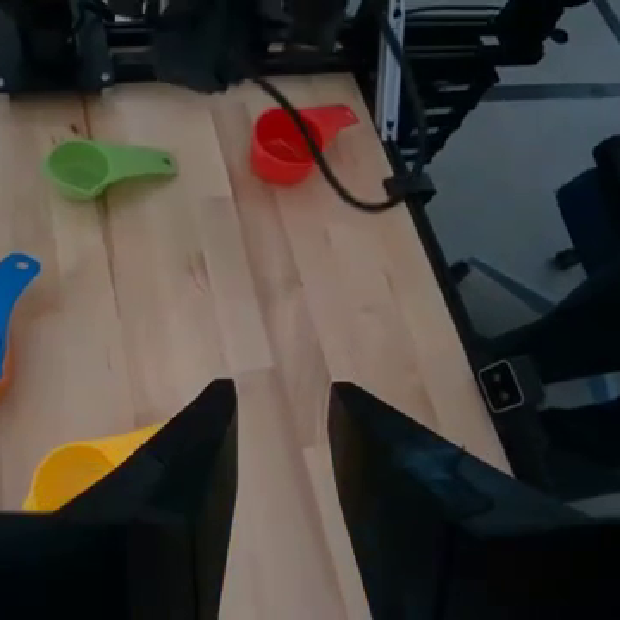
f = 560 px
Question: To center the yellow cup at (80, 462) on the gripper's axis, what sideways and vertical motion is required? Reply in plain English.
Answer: The in-plane displacement from the gripper axis to the yellow cup at (80, 462) amounts to 14.0 centimetres to the left and 20.4 centimetres down.

